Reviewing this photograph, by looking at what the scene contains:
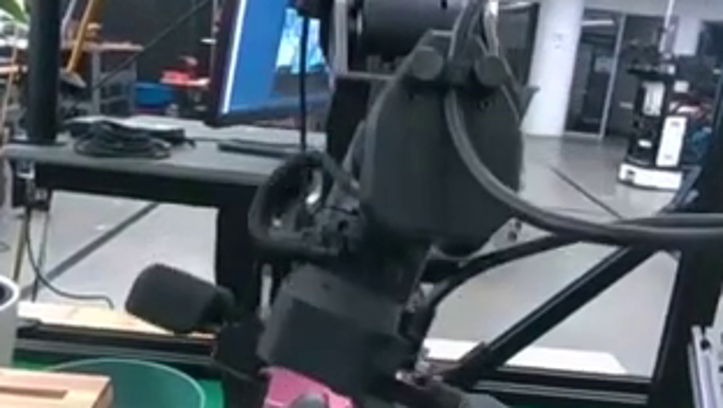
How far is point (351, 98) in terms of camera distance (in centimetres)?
35.1

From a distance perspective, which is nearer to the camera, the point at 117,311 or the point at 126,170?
the point at 117,311

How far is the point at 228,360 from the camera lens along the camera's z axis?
1.125 ft

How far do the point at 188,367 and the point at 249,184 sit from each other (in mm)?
453

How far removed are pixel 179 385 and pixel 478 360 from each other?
326mm

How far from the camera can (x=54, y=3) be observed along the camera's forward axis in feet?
3.963

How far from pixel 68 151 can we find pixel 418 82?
106.1 centimetres

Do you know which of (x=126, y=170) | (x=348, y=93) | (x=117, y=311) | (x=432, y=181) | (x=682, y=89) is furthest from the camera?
(x=682, y=89)

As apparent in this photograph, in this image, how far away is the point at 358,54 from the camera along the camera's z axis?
14.39 inches

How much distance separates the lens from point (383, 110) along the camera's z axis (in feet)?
0.938

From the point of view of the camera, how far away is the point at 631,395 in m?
0.797

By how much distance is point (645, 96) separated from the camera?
203.32 inches

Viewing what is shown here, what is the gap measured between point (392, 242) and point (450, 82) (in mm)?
65

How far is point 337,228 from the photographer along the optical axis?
32.6 cm

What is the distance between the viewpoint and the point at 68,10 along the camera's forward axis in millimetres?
1246

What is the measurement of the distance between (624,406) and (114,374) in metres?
0.518

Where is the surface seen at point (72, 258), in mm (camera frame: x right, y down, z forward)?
(-1384, 261, 3527)

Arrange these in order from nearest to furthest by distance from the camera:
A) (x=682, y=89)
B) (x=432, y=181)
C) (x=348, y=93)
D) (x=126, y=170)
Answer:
(x=432, y=181) → (x=348, y=93) → (x=126, y=170) → (x=682, y=89)

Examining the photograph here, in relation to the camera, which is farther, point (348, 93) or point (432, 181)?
point (348, 93)

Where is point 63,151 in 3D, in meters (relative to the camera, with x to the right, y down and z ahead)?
(-0.487, -0.084, 1.220)

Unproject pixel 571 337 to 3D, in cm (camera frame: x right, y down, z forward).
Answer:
(90.6, 58.3, 325.6)

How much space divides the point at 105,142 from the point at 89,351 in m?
0.570
